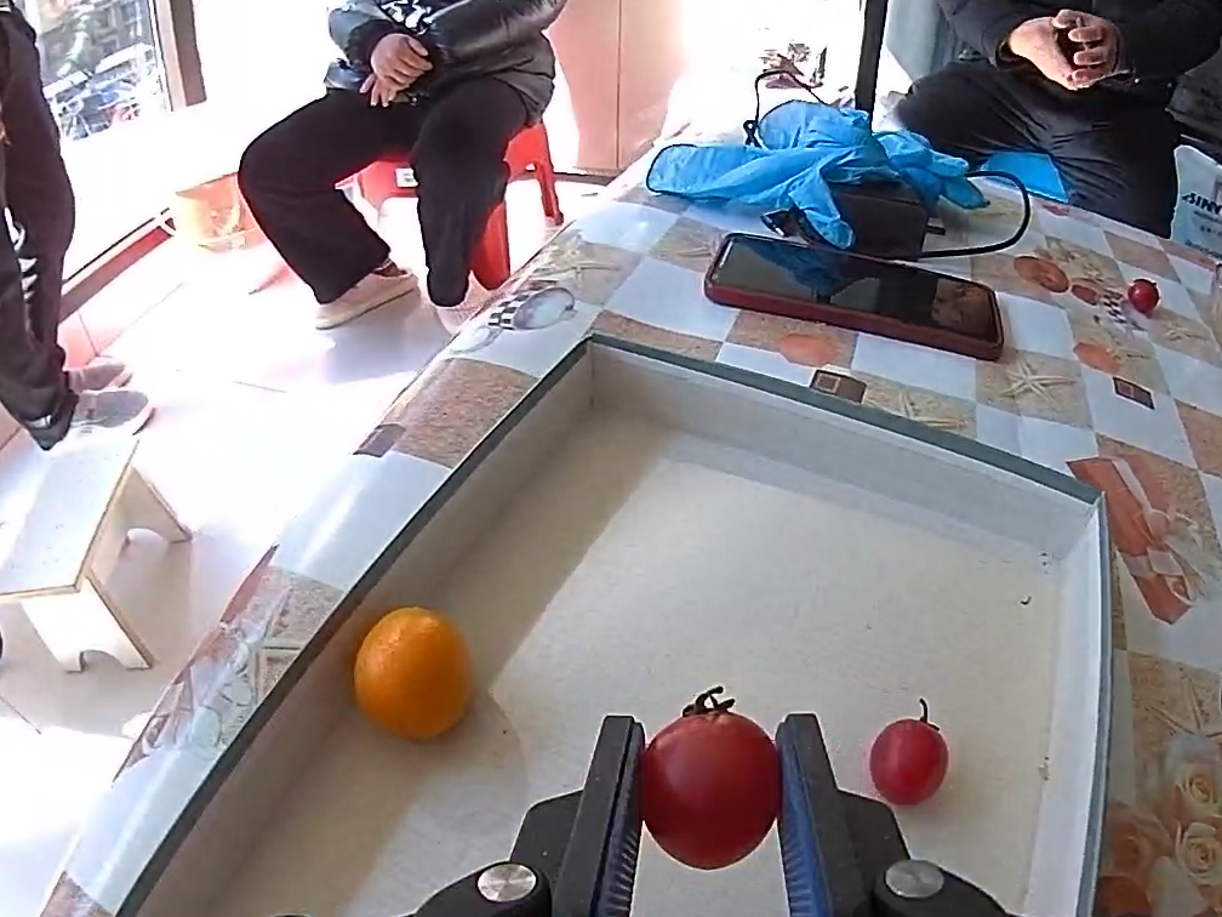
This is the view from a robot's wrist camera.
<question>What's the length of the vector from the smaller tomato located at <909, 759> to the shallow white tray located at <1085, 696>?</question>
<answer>6.0 centimeters</answer>
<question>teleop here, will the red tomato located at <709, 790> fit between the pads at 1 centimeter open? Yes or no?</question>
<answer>no</answer>
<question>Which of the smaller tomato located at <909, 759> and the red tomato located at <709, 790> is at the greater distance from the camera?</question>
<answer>the smaller tomato</answer>
